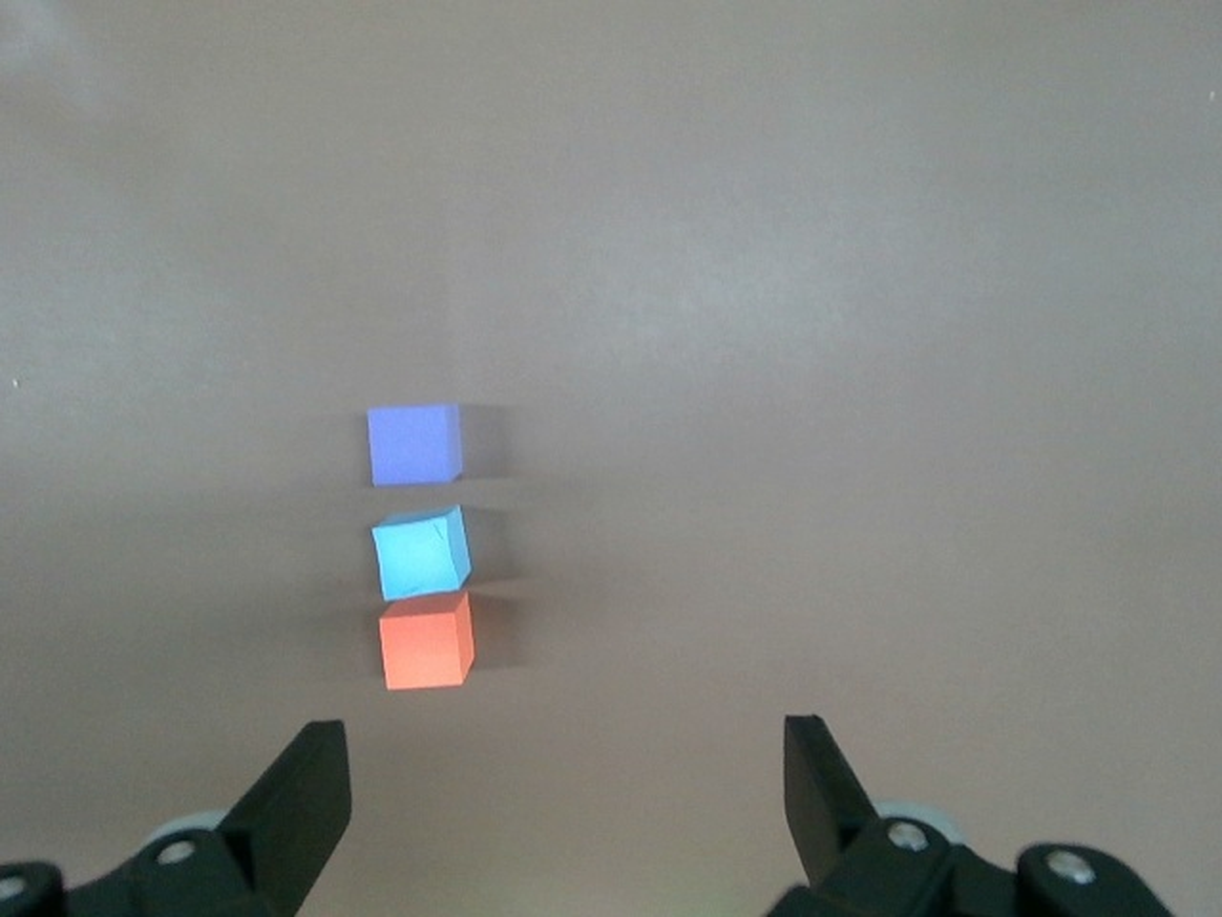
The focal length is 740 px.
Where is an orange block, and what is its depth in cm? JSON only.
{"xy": [426, 629], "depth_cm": 59.3}
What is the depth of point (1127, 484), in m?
0.646
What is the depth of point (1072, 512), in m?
0.649
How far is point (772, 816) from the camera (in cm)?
68.4
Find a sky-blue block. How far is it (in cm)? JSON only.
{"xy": [422, 545], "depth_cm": 58.4}
